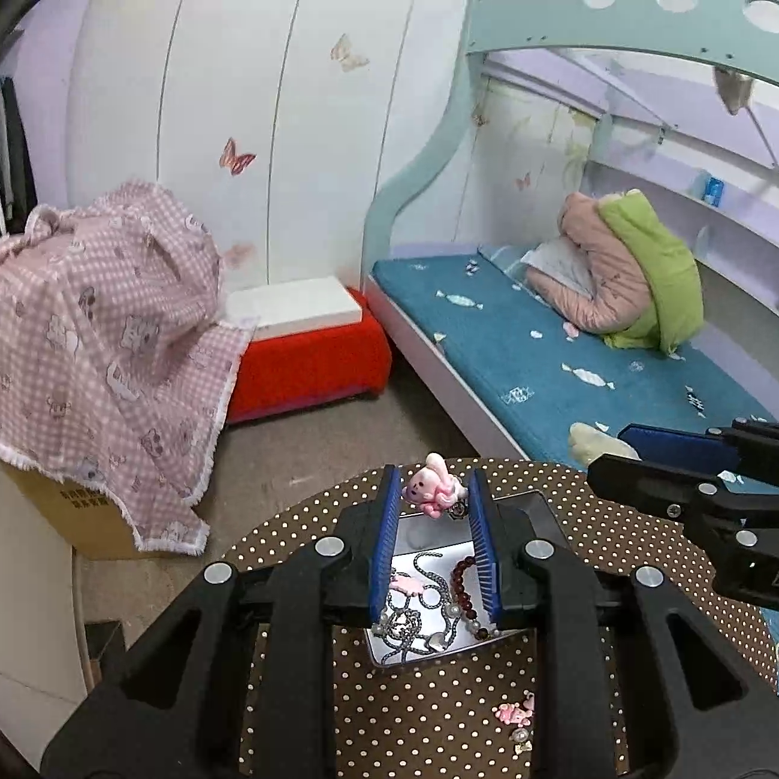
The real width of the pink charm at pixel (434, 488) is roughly 1.8 centimetres.
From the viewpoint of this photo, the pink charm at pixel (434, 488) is 12.6 centimetres away.
